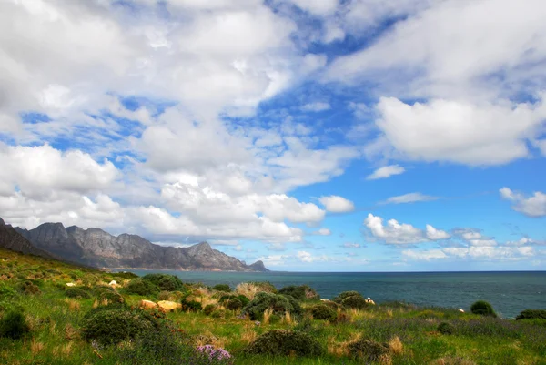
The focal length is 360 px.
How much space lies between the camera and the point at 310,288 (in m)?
38.6

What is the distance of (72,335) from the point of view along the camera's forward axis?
9570mm

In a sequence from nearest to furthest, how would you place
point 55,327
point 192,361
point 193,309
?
point 192,361 < point 55,327 < point 193,309

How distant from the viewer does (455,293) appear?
71.9 metres

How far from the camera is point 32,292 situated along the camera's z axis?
63.4 feet

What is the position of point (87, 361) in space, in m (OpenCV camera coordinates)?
(-3.68, 3.56, 7.11)

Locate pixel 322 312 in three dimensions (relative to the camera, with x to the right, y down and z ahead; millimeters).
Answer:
(2689, 7055, 19406)

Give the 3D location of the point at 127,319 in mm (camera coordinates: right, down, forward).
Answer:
(-4001, 3788, 9867)

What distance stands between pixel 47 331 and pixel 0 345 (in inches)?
74.8

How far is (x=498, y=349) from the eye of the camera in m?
12.5

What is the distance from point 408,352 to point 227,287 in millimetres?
27592

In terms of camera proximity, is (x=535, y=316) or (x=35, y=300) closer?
(x=35, y=300)

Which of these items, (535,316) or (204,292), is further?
(204,292)

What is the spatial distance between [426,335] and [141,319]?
11384mm

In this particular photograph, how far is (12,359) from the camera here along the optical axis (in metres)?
7.00

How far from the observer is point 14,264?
4094 centimetres

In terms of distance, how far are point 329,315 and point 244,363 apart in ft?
37.9

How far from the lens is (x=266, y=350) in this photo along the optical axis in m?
9.96

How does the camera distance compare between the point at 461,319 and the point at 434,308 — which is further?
the point at 434,308

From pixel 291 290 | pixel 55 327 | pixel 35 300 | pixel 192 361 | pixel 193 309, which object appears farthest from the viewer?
pixel 291 290

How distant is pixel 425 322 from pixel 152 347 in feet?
50.2

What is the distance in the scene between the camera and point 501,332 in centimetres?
1623

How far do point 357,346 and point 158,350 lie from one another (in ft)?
19.4
